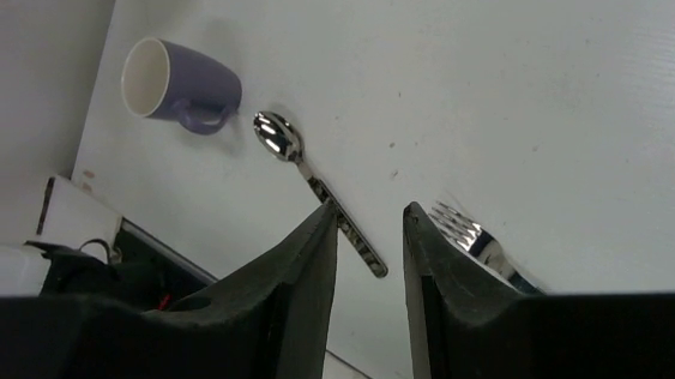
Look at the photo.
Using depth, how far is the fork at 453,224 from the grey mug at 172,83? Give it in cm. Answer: 29.6
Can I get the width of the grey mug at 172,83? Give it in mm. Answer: 76
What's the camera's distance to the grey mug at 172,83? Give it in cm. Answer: 45.3
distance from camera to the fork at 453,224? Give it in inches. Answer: 15.7
